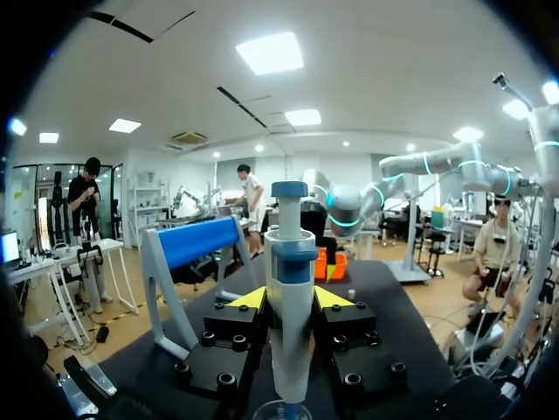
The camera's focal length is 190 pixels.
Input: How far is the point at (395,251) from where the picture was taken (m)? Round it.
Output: 3.52 meters
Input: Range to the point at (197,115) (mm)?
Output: 2644 millimeters
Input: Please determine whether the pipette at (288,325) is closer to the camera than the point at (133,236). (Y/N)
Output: Y
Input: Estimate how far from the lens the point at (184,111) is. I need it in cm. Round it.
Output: 236 centimeters
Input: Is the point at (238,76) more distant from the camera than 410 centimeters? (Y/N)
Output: N
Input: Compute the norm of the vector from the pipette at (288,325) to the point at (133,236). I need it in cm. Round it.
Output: 496 centimeters
